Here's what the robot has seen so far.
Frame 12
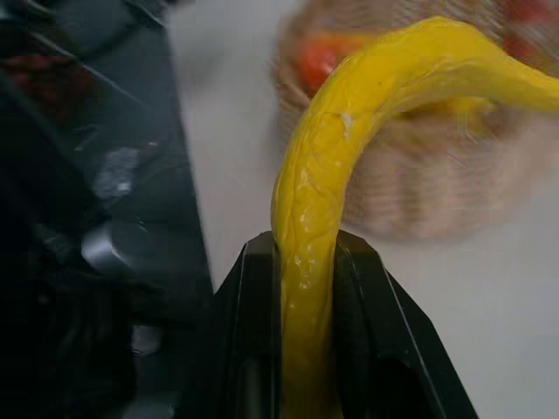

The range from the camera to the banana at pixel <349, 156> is 0.08 m.
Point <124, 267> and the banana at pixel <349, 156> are 0.42 m apart.
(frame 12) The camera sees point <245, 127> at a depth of 0.36 m.
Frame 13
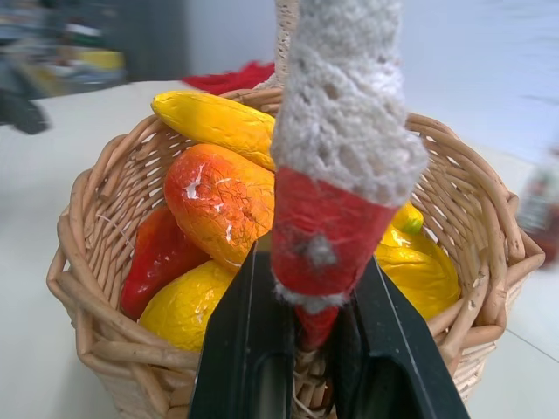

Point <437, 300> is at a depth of 0.17 m.
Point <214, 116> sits 0.20 m from the camera.
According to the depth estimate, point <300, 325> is 0.06 m from the camera.
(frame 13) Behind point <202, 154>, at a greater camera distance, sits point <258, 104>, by 0.08 m.
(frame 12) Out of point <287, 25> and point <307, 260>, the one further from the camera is point <287, 25>.
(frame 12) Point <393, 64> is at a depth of 0.09 m.
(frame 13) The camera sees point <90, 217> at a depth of 0.16 m.
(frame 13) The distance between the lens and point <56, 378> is 0.20 m.
